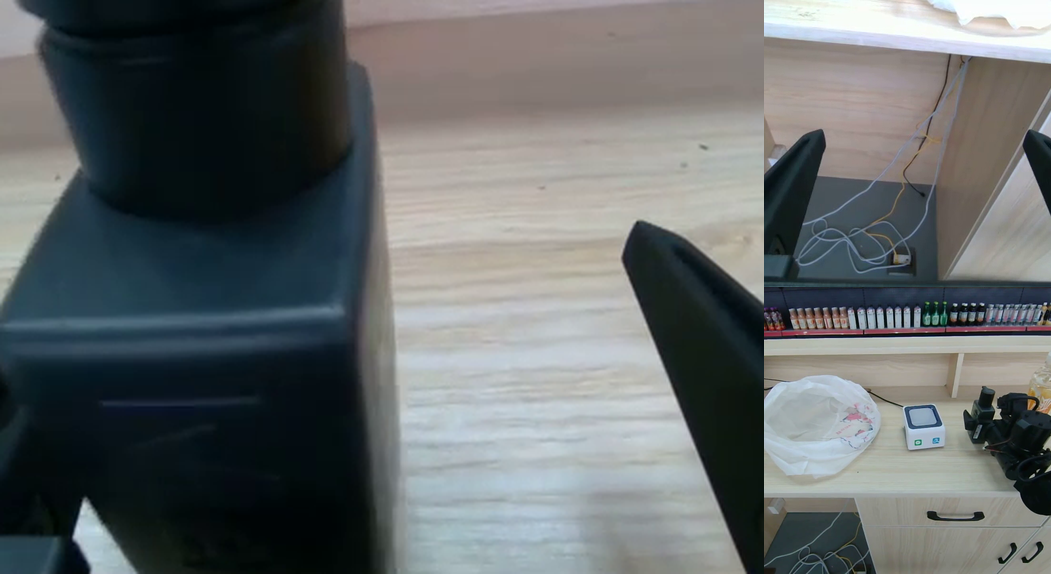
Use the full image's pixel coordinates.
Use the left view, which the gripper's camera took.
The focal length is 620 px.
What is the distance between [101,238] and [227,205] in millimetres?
13

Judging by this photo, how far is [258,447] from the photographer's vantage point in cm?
5.9

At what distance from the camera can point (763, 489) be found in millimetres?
84

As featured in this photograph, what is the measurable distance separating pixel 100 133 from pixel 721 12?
0.38 m

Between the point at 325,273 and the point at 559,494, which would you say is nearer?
the point at 325,273

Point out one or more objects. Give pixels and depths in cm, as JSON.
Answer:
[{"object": "dark bottle", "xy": [195, 310], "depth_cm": 5.3}]

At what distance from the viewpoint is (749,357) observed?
8.8 cm

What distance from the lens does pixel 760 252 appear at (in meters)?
0.21

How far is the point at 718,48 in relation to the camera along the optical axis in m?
0.32

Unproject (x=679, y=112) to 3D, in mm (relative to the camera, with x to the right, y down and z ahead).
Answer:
(129, -76, 276)

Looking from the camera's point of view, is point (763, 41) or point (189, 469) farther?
point (763, 41)

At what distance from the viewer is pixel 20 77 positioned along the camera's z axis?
0.36 m

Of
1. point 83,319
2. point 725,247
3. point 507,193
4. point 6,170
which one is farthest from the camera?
point 6,170

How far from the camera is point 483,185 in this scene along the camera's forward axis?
248 millimetres

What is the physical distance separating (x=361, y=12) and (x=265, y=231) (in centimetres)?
35.4

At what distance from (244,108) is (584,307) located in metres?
0.16

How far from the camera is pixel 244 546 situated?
7.1 centimetres

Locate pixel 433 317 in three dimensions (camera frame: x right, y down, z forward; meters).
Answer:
(0.016, 0.010, 0.197)
